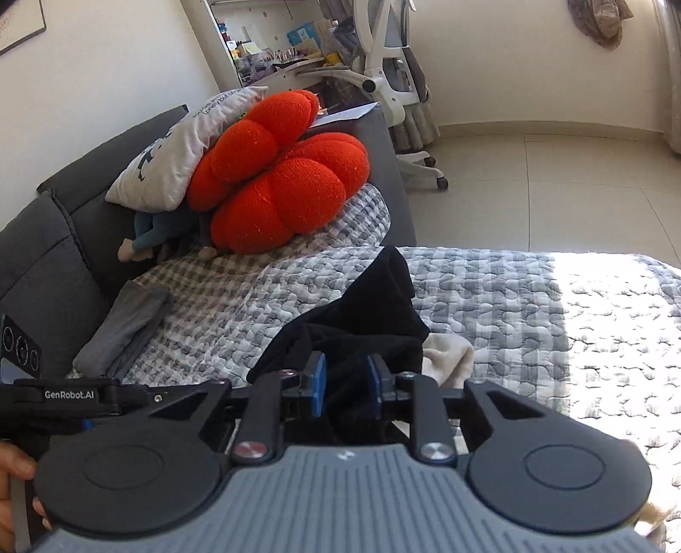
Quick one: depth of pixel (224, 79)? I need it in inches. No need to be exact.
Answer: That's 46 inches.
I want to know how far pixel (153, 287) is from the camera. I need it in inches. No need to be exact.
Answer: Close to 21 inches.
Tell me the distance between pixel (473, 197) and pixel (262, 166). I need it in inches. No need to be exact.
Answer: Around 40 inches, point to point.
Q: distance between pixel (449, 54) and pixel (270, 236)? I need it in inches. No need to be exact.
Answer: Roughly 75 inches.
